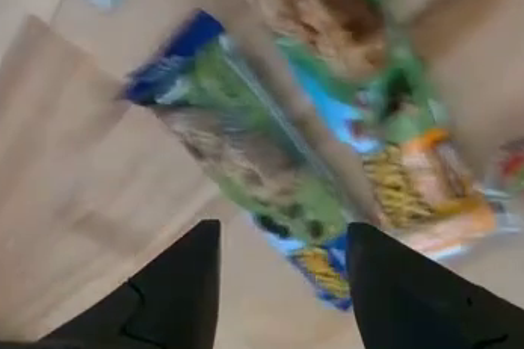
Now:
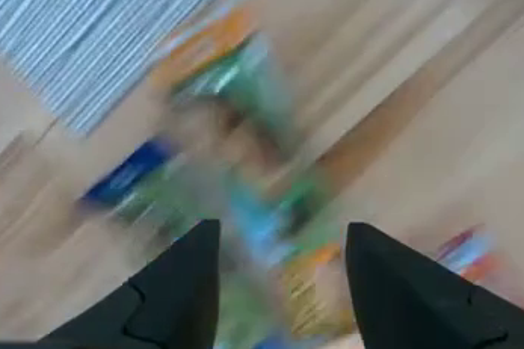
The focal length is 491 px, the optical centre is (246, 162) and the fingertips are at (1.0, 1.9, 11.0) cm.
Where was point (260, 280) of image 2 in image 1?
[343, 162]
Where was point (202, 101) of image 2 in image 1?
out of view
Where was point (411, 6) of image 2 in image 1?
out of view
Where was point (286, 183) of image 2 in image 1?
[368, 63]
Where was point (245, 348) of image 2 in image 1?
[321, 243]
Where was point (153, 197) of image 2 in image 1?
[205, 86]
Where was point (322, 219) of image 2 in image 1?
[420, 98]
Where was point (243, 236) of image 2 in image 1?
[321, 115]
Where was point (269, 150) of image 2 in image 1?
[350, 14]
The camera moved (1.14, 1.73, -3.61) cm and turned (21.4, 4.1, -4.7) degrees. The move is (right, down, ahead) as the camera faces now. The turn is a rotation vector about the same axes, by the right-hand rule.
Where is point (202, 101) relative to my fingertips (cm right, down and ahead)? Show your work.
Same point in image 1: out of view, so can't triangulate
Depth by eye ~ 17.3 cm
Right of the camera = (x - centre x) * depth / focal length = (202 - 246) * 17.3 / 491 = -1.6 cm
Down from the camera = (y - centre y) * depth / focal length = (101 - 162) * 17.3 / 491 = -2.1 cm
Offset = (right, down, depth) - fingertips = (-1.6, -2.1, 17.3) - (1.0, 1.9, 11.0) = (-2.6, -4.0, 6.3) cm
If I closed now, would that point be between the fingertips? no
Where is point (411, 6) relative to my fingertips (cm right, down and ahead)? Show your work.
Same point in image 1: out of view, so can't triangulate
Depth by eye ~ 17.0 cm
Right of the camera = (x - centre x) * depth / focal length = (411 - 246) * 17.0 / 491 = 5.7 cm
Down from the camera = (y - centre y) * depth / focal length = (6 - 162) * 17.0 / 491 = -5.4 cm
Offset = (right, down, depth) - fingertips = (5.7, -5.4, 17.0) - (1.0, 1.9, 11.0) = (4.7, -7.3, 6.0) cm
If I closed now, would that point be between the fingertips? no
